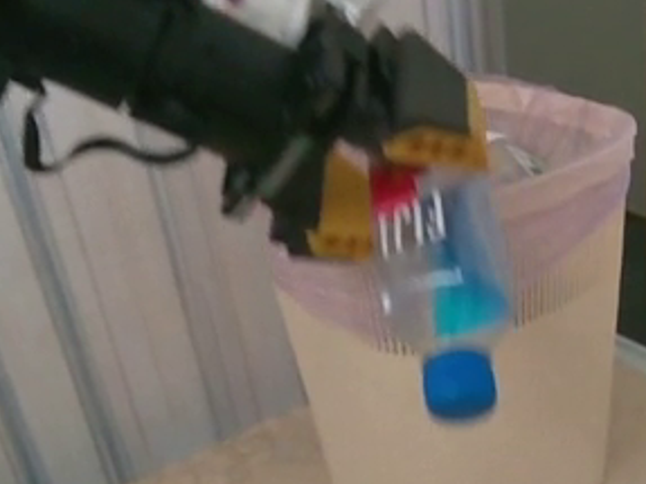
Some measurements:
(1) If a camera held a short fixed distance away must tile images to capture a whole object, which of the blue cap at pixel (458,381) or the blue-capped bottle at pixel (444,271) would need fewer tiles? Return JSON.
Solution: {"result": "the blue cap"}
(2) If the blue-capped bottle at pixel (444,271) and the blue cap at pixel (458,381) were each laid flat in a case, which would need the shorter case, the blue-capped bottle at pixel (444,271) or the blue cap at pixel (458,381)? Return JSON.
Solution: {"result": "the blue cap"}
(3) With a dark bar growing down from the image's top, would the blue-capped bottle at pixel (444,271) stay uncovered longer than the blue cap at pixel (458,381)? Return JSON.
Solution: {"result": "no"}
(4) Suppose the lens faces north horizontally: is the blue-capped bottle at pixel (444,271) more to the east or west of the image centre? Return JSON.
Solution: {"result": "east"}
